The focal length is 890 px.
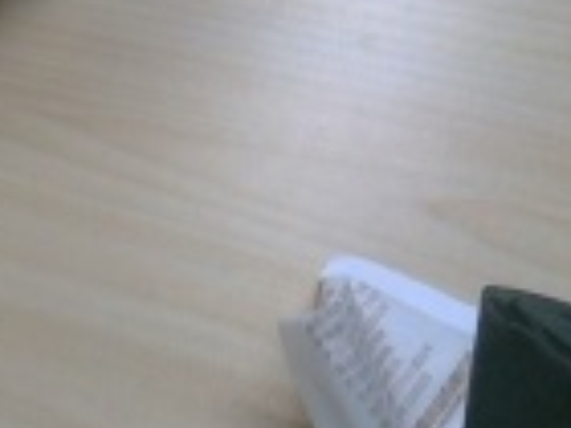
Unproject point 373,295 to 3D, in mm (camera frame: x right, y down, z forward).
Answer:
(17, 17, 185)

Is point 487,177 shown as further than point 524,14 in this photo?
No

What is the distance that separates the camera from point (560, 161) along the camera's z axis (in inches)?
9.35

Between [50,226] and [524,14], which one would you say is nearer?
[50,226]

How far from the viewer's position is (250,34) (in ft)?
0.87

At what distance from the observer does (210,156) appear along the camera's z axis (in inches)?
8.77

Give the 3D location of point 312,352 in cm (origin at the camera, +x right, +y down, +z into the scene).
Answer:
(0.4, 2.4, 15.6)

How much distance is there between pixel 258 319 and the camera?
188 millimetres

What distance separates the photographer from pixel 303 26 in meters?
0.27

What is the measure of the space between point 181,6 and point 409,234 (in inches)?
4.27

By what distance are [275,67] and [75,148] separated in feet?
0.21

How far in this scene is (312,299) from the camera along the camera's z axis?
19.3 centimetres

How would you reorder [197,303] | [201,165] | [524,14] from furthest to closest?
[524,14]
[201,165]
[197,303]

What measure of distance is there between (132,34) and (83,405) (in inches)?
5.07

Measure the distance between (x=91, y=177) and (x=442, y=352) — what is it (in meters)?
0.09

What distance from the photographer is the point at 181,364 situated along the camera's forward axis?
0.578 ft

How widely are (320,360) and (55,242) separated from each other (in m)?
0.07

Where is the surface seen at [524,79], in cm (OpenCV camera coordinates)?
(6.3, -3.6, 26.2)

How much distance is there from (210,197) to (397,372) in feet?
0.24

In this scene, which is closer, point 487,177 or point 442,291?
point 442,291

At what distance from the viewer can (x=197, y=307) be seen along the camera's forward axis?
0.616 ft

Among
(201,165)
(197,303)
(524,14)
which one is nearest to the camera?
(197,303)

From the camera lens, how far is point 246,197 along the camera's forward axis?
0.21 m
